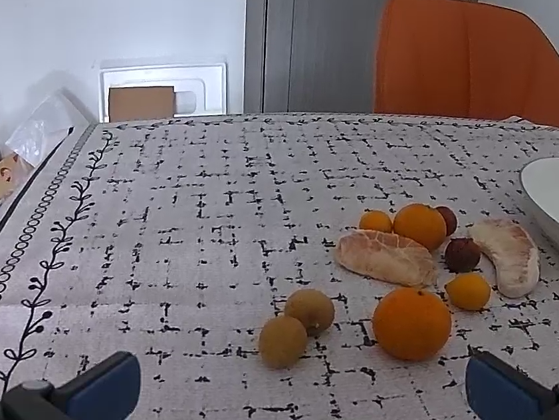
Which word wrongly describes where the small yellow-brown fruit at <308, 306> is relative to the small orange fruit at <411, 321>, left or right?

right

Which direction, right or left as seen in the image, should the small yellow-brown fruit at <308, 306> be nudged to get it closer to the small orange fruit at <411, 321>?

right

